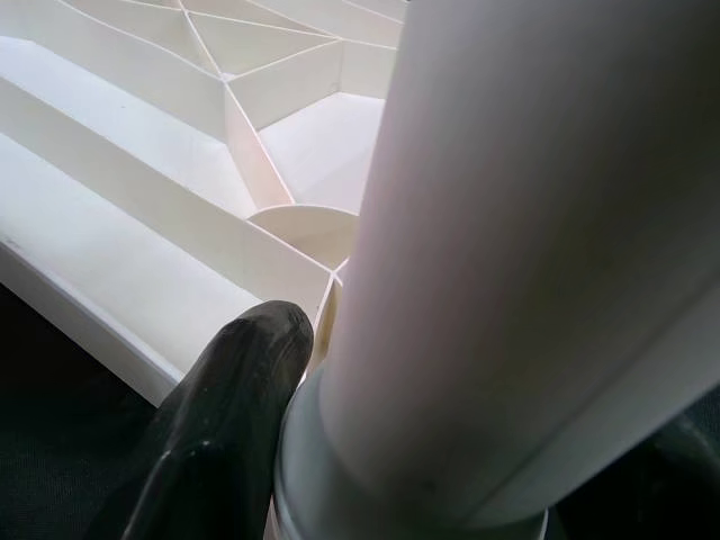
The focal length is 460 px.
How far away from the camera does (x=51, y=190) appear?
0.192 meters

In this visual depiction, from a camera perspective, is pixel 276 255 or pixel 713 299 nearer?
pixel 713 299

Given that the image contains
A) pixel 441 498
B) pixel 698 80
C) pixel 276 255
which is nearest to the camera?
pixel 698 80

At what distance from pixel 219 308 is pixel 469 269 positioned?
0.124m

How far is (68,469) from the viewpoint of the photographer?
120 mm

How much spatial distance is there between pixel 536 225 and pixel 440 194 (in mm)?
10

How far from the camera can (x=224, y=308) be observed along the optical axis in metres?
0.156

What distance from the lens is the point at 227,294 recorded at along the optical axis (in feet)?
0.532

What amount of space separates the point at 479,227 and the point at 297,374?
0.150ft

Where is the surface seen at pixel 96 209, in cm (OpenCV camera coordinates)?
(-10.8, -2.2, 18.7)

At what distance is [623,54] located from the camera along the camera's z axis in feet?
0.120

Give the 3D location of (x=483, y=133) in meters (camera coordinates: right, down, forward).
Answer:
(0.012, -0.012, 0.043)

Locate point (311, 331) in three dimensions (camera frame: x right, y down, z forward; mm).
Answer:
(-10, 14, 92)

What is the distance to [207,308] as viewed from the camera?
0.156 metres

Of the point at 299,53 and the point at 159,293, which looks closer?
the point at 159,293

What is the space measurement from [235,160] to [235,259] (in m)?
0.087

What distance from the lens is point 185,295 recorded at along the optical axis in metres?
0.162

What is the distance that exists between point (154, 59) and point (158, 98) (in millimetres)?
20

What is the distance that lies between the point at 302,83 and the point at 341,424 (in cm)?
25.3

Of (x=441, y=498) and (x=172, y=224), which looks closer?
(x=441, y=498)

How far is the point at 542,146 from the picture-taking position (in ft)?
0.134

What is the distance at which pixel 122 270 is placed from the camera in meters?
0.168

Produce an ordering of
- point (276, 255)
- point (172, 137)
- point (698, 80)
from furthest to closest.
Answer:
1. point (172, 137)
2. point (276, 255)
3. point (698, 80)
